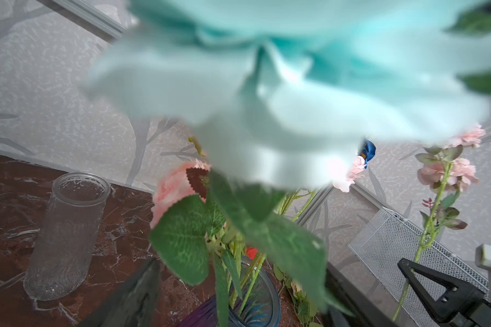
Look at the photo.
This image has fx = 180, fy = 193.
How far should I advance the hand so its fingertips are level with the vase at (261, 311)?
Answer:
approximately 8.6 centimeters
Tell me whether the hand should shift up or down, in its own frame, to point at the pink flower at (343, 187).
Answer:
down
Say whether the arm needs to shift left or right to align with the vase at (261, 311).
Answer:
right
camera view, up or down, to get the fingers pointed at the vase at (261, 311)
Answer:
down
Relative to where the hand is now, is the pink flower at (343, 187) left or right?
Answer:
right
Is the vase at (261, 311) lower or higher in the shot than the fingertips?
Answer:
lower
